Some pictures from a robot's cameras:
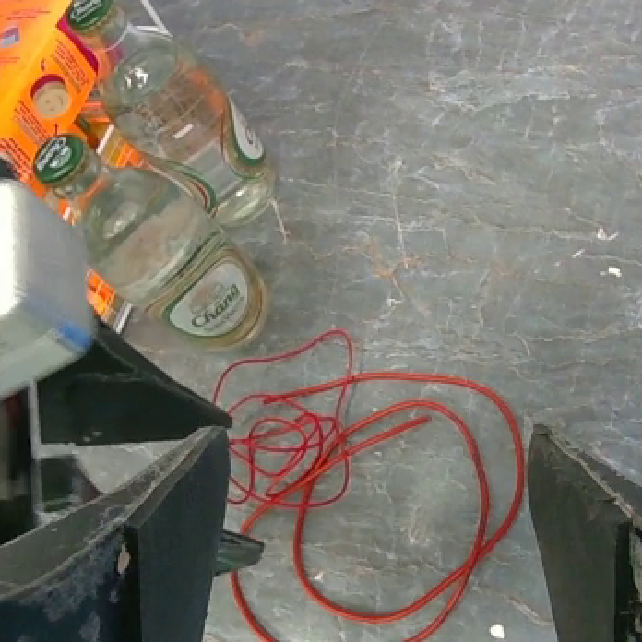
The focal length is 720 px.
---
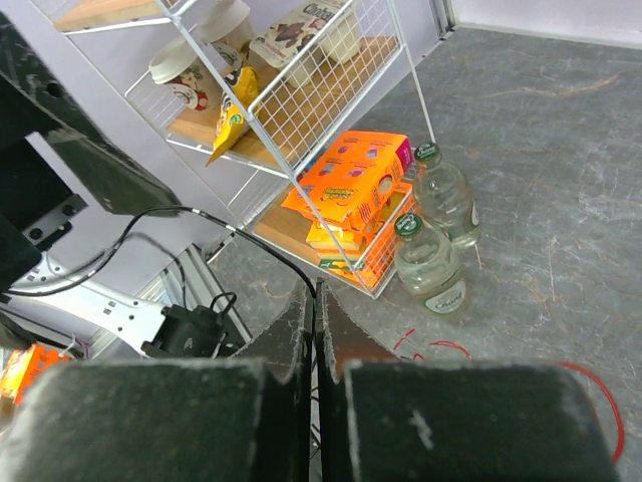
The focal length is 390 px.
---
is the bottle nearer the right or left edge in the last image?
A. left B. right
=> B. right
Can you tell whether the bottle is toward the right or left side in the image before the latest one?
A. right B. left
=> B. left
